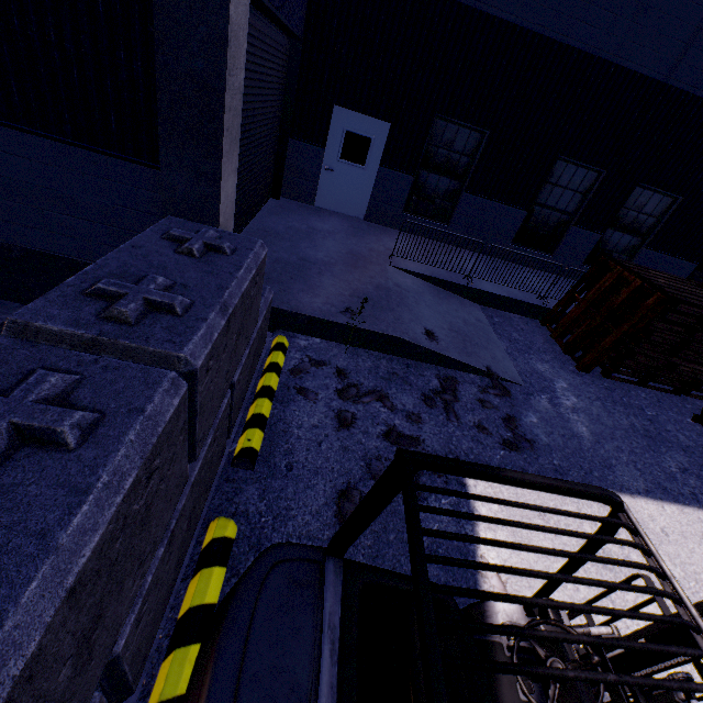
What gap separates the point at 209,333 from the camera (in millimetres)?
2139

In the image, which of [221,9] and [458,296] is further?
[458,296]

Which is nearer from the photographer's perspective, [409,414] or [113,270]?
[113,270]

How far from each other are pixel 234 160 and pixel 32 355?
3745 millimetres

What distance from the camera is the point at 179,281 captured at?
2.43 metres

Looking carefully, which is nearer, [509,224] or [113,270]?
[113,270]

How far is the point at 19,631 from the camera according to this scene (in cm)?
94

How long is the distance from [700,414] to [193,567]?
883cm

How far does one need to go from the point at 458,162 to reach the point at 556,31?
10.3 ft

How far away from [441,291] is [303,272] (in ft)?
11.1

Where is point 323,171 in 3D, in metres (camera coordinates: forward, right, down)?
(9.73, -0.78, -4.97)

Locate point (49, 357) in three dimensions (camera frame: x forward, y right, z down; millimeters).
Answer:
(1639, -1406, 28)

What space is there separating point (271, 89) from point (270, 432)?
7.01 m

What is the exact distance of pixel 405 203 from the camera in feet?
33.6

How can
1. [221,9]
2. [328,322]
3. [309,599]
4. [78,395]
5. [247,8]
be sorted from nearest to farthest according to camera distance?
[78,395]
[309,599]
[221,9]
[247,8]
[328,322]

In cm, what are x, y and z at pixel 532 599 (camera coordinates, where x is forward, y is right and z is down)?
(103, 53, 73)

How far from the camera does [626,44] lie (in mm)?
8023

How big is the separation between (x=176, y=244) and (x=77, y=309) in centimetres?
111

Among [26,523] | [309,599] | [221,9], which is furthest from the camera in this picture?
[221,9]

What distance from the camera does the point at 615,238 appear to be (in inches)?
424

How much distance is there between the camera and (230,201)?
15.3 feet

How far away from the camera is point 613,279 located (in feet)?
23.8

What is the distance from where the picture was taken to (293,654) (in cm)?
158
